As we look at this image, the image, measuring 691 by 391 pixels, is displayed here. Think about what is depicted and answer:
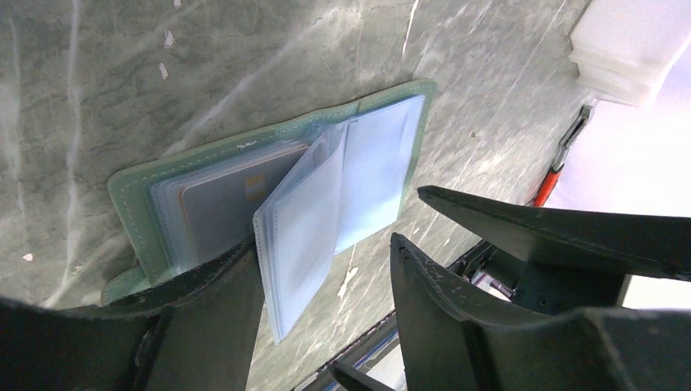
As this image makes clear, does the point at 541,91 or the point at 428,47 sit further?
the point at 541,91

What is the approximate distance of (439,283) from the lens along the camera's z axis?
9.0cm

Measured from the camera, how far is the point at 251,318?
0.392 ft

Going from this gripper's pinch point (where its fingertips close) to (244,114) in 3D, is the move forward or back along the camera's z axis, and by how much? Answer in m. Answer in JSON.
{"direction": "back", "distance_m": 0.022}

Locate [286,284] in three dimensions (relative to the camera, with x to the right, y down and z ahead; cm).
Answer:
(-2.6, 3.8, 15.5)

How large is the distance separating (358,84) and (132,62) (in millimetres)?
93

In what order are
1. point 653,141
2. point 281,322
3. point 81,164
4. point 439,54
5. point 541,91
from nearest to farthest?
1. point 81,164
2. point 281,322
3. point 439,54
4. point 541,91
5. point 653,141

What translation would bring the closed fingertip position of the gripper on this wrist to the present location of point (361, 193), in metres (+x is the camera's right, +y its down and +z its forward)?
(0.016, -0.020, 0.054)

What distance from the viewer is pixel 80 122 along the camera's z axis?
0.305 ft

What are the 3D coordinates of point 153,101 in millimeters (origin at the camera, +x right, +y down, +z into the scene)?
(-56, -28, 103)

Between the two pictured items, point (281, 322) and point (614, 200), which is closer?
point (281, 322)

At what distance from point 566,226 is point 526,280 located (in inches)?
2.20

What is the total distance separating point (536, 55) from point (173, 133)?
293mm

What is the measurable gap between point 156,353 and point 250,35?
0.095 m

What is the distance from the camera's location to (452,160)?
28.5 cm

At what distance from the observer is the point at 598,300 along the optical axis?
5.97 inches

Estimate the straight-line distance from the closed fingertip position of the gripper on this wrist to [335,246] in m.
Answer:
0.058

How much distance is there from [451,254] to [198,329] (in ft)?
1.362

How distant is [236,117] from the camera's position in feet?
0.410

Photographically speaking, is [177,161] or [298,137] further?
[298,137]

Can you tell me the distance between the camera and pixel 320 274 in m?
0.196

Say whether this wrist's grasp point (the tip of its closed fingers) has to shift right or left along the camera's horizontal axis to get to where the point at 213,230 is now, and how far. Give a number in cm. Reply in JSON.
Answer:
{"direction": "left", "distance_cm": 4.5}

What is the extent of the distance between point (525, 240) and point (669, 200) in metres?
0.680

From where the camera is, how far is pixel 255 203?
0.140 meters

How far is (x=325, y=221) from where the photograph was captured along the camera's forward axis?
174 mm

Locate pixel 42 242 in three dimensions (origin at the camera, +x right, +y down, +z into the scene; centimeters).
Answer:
(-8.9, 1.3, 10.3)

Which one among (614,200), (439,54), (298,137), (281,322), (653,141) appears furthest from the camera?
(614,200)
